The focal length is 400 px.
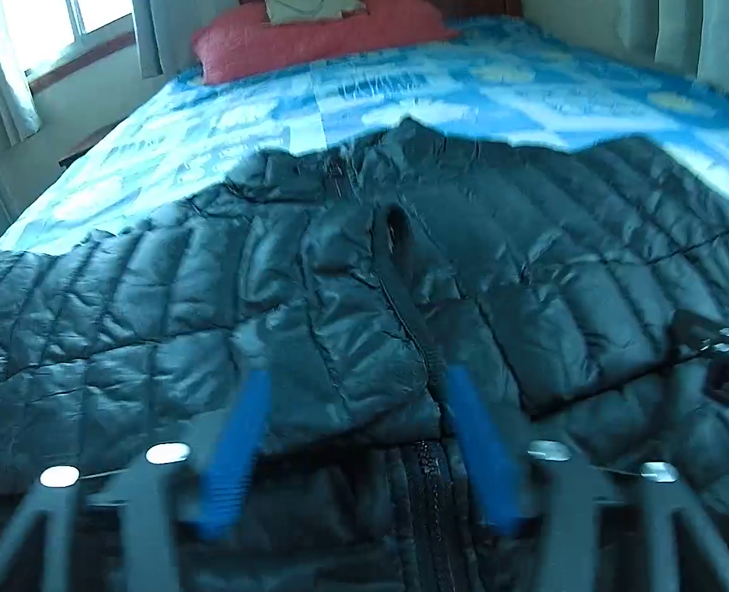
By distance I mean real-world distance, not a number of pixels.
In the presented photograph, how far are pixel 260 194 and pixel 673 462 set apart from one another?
32.2 cm

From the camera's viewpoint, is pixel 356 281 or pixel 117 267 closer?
pixel 356 281

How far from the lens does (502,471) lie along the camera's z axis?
0.248 ft

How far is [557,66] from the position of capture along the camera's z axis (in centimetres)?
65.1

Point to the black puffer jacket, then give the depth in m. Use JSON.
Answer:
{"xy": [342, 296], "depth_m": 0.202}

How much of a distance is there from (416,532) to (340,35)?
1.205 m

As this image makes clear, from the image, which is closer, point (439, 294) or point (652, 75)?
point (439, 294)

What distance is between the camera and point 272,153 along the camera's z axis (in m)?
0.338

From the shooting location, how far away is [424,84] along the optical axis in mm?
591

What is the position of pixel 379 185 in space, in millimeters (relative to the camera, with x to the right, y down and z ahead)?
(12, -86, 298)

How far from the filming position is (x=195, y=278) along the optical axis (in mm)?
233

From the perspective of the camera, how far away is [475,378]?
16.0 centimetres

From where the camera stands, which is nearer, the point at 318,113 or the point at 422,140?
the point at 422,140

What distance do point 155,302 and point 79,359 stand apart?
0.200 ft

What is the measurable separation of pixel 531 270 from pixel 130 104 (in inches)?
70.81

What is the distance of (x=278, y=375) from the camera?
0.555 ft

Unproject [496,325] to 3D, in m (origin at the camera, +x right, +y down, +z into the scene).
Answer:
(0.062, 0.014, 0.179)

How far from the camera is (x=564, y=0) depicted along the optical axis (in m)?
0.917
